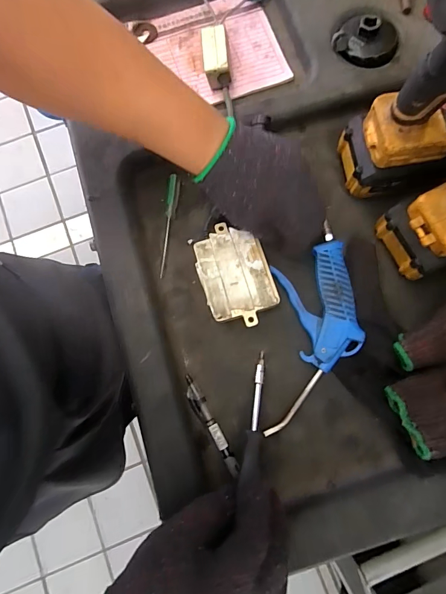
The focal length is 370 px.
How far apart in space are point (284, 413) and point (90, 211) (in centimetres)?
29.7

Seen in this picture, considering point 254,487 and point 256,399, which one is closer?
point 254,487

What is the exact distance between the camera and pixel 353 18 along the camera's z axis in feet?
1.42

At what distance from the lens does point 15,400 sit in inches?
11.62

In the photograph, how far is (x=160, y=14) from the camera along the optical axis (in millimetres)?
468

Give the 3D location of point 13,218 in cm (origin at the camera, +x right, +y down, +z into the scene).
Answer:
(-80.4, -30.7, 139.6)

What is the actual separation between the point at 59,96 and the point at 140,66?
0.219 feet

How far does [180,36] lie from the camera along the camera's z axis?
46.4 centimetres

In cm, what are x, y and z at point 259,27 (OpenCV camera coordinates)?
(4.7, -34.9, 46.2)

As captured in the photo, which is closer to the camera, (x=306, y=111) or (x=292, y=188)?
(x=292, y=188)

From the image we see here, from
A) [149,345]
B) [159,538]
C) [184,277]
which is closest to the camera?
[159,538]

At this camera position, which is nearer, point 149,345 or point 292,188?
point 292,188

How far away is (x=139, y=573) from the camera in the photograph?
11.08 inches

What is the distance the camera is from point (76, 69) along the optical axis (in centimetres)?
26.3

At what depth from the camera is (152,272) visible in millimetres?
410

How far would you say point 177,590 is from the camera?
263 millimetres

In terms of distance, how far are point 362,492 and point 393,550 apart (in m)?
0.28

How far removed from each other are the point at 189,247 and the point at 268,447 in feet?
0.74

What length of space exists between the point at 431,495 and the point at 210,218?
344 mm

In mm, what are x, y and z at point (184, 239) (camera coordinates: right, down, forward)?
(-44, -67, 416)

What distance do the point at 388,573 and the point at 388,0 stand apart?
0.74m

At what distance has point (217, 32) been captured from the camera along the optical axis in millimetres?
420

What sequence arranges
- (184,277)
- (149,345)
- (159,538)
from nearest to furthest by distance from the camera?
(159,538)
(149,345)
(184,277)
